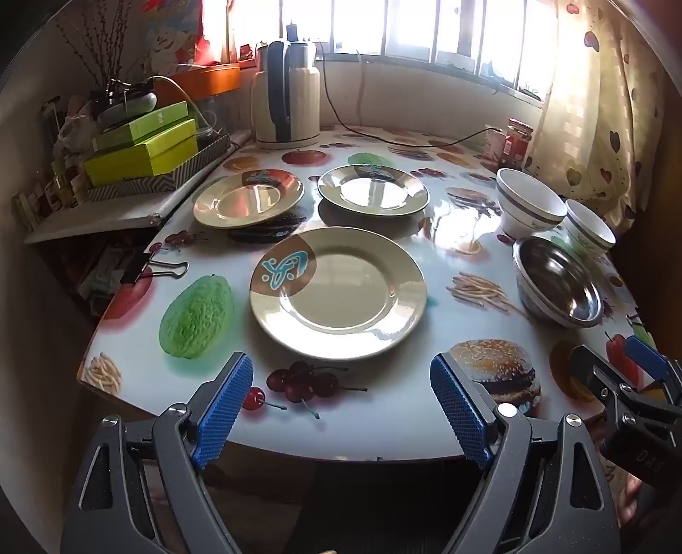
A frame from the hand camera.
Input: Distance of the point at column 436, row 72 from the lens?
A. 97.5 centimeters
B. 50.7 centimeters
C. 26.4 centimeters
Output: B
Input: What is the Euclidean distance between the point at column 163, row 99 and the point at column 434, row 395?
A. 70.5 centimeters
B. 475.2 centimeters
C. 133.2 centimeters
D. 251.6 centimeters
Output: A
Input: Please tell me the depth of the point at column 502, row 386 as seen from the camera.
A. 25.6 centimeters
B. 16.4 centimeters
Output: B
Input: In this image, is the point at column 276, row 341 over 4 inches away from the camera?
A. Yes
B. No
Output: A
